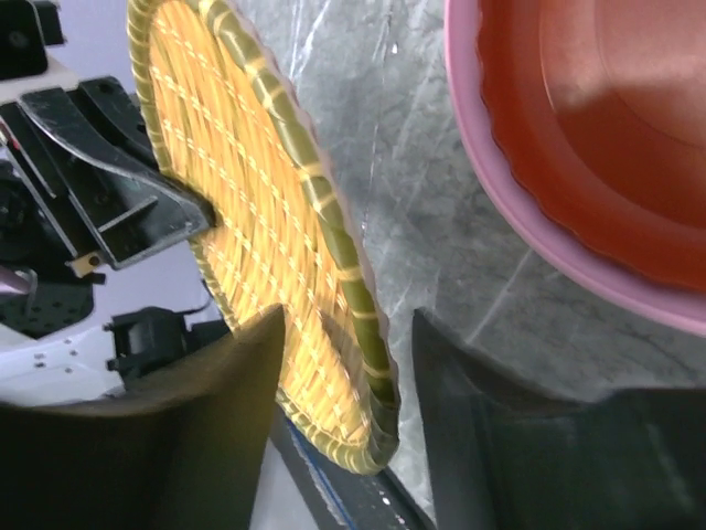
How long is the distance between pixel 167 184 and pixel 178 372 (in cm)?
14.2

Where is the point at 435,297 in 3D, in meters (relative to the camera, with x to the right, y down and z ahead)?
(0.039, 0.019, 0.232)

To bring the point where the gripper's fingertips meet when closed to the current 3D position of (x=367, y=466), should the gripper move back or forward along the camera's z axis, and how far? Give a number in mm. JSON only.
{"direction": "back", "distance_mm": 20}

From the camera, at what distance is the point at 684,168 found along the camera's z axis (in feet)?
0.402

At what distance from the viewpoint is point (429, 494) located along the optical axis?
8.9 centimetres

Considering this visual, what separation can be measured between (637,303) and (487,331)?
0.302ft

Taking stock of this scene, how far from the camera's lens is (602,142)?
0.465 ft

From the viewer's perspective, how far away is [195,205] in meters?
0.200

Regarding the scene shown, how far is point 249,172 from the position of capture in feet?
0.509

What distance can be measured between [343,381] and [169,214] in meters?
0.130

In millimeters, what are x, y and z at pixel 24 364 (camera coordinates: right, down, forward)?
(-328, 99, 417)

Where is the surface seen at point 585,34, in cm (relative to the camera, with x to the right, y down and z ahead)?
(7.5, -7.6, 14.3)

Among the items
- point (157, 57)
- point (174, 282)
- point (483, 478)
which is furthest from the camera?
point (174, 282)

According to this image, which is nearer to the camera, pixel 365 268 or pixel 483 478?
pixel 483 478

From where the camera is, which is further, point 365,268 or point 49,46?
point 49,46

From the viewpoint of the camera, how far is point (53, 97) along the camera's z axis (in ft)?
0.733

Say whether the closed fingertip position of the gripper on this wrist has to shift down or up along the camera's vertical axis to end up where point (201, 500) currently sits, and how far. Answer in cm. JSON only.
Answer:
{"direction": "down", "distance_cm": 2.1}

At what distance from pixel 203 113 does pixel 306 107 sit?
205 millimetres

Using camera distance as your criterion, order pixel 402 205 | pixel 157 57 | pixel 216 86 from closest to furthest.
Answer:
1. pixel 216 86
2. pixel 157 57
3. pixel 402 205

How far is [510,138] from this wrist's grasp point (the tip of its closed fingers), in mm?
87

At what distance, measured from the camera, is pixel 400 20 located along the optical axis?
236 millimetres

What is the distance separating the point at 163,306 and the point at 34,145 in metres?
0.606

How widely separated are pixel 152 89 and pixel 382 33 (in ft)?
0.457

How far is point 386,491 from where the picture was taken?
29.3 centimetres

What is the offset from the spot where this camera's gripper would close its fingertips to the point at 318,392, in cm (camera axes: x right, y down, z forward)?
(-1.2, 3.3, 2.1)

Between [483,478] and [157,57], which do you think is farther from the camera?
[157,57]

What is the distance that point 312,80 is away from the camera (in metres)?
0.336
